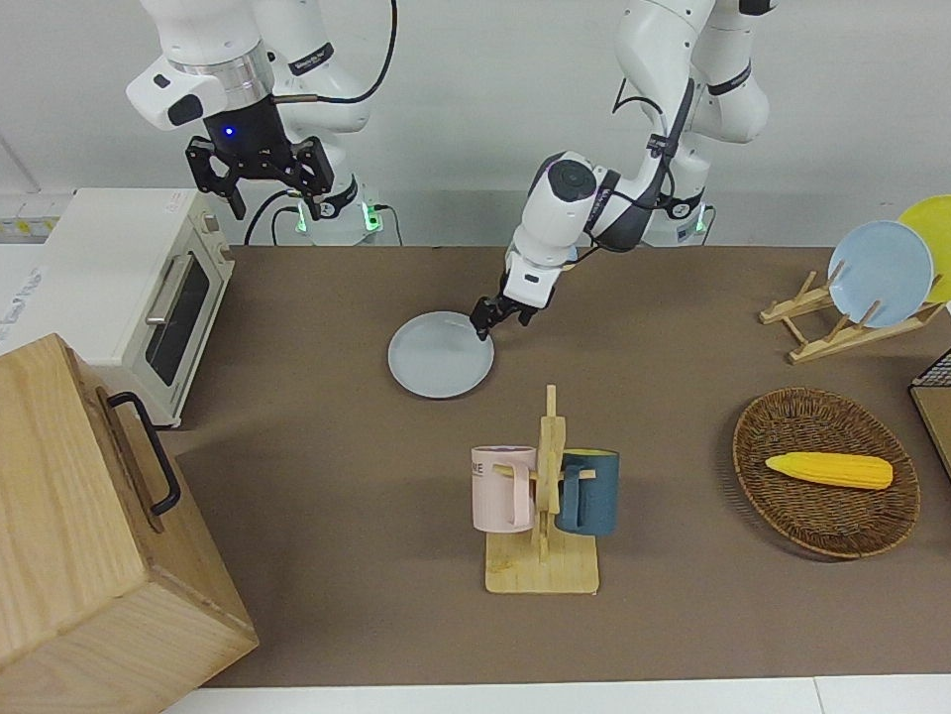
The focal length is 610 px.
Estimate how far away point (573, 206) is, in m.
0.811
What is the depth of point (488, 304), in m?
0.972
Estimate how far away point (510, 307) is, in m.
1.003
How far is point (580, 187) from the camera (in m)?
0.811
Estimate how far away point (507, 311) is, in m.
1.004
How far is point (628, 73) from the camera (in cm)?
85.9
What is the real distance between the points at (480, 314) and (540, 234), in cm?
19.4
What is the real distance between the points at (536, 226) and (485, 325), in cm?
22.9
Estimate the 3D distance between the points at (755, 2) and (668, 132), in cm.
21.7
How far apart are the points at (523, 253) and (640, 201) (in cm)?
18.6
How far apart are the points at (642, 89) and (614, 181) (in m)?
0.130
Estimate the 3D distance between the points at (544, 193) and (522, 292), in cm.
14.6
